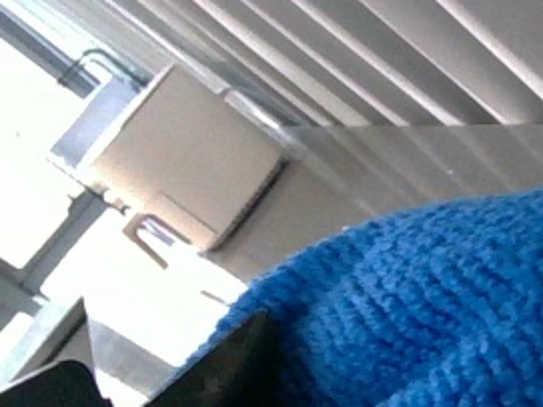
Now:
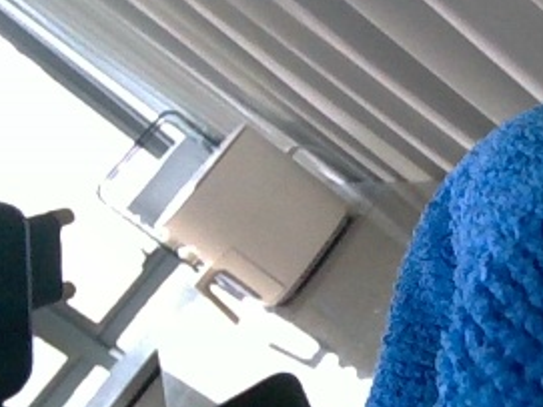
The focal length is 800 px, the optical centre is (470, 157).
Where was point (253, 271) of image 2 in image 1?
[183, 216]
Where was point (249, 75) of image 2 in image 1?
[178, 11]
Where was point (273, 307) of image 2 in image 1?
[205, 253]
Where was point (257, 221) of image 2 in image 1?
[187, 165]
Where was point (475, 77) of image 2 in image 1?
[416, 17]
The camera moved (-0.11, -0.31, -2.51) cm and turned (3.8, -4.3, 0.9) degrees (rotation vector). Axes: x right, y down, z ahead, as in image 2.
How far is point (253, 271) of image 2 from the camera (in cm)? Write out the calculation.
In image 1: (183, 216)
Lens distortion: small
Without the rotation = (183, 216) rotated by (-3.8, 4.3, -0.9) degrees = (249, 272)
Disparity in x = 249 - 253 = -4 px, too small to triangulate
Depth: about 142.8 cm
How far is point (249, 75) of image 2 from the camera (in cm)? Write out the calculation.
In image 1: (178, 11)
Lens distortion: small
Without the rotation = (178, 11) rotated by (-3.8, 4.3, -0.9) degrees = (245, 72)
Disparity in x = 245 - 249 = -4 px, too small to triangulate
Depth: about 134.7 cm
